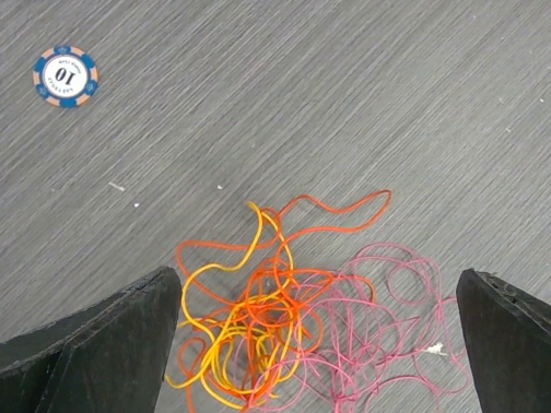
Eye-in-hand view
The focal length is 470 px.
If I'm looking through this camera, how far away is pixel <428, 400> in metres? Roughly 0.321 meters.
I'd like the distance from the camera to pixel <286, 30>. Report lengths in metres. Roughly 0.331 meters.
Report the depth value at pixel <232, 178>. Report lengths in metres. About 0.328 meters from the camera.
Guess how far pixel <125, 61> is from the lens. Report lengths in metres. The depth is 0.331 meters.
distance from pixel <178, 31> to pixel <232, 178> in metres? Estimated: 0.106 meters.
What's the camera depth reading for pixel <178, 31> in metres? Depth: 0.331 meters.
